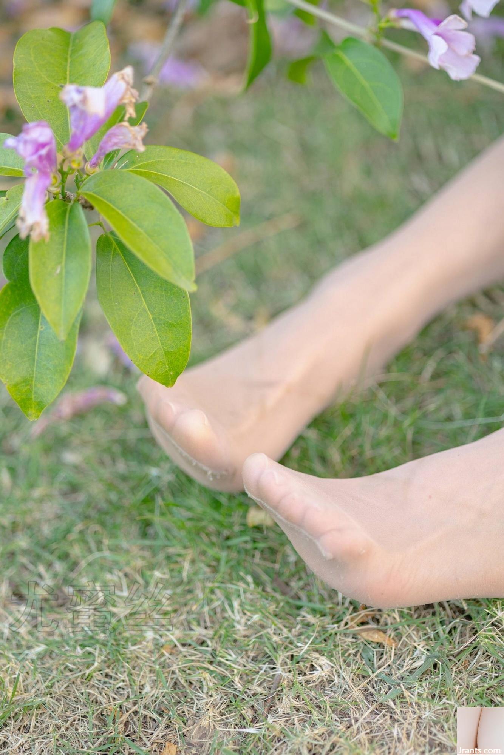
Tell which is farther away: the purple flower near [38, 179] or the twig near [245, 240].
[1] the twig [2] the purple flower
1

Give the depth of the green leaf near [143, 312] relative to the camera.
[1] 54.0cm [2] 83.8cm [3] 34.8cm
1

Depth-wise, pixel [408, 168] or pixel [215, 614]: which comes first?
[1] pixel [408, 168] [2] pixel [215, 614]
2

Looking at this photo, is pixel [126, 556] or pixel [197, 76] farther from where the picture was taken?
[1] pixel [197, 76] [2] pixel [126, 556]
1

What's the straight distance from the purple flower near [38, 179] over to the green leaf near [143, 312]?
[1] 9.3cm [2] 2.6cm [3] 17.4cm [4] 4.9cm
1

